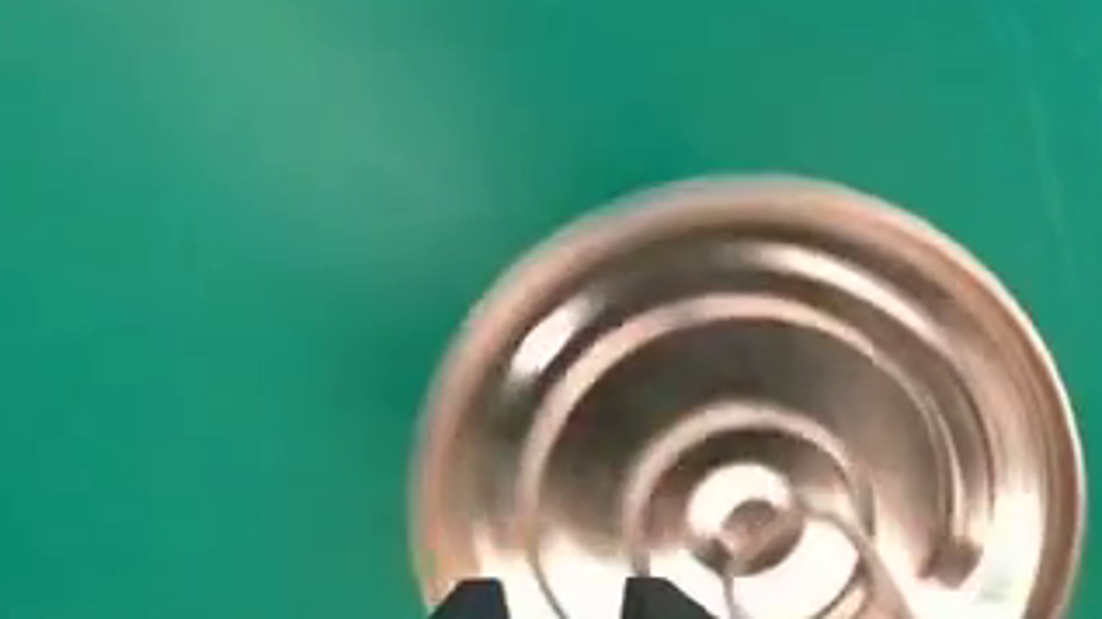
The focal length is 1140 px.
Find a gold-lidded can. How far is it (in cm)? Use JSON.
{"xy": [749, 412], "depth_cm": 15.6}
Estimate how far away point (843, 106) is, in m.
0.18
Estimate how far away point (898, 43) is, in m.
0.18
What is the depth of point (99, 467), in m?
0.21
